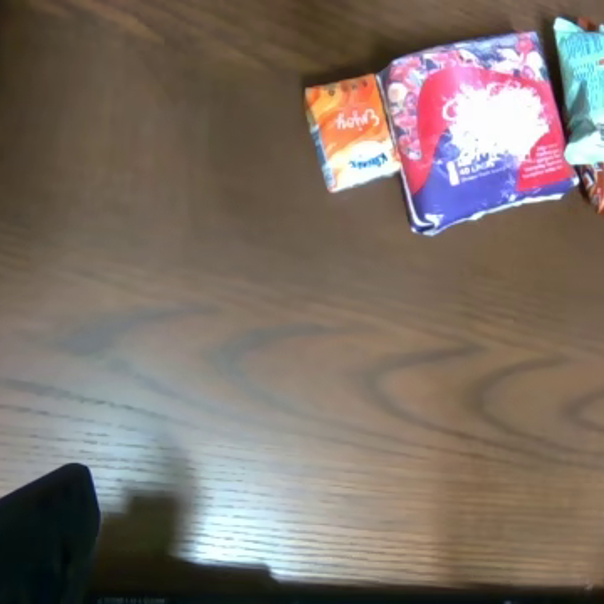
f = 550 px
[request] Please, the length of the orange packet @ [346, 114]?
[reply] 7.4 centimetres.
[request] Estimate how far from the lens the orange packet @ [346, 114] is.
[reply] 38.7 centimetres.
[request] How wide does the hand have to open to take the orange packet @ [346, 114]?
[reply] 5.3 centimetres.
